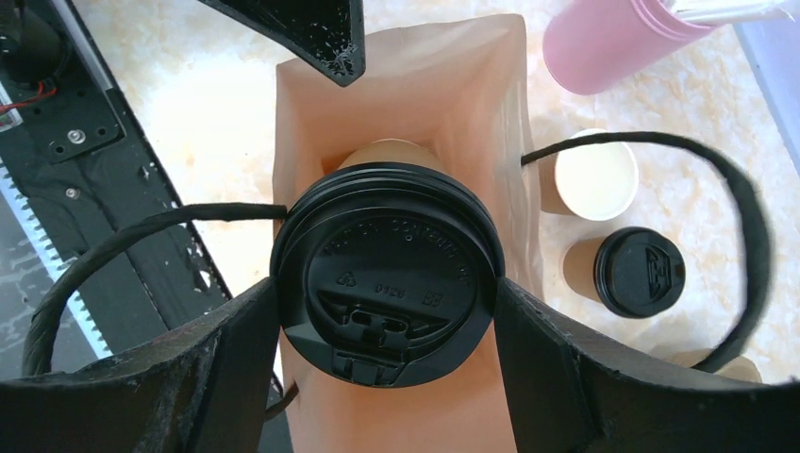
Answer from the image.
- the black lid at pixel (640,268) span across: 9 cm.
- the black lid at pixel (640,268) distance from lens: 38 cm.
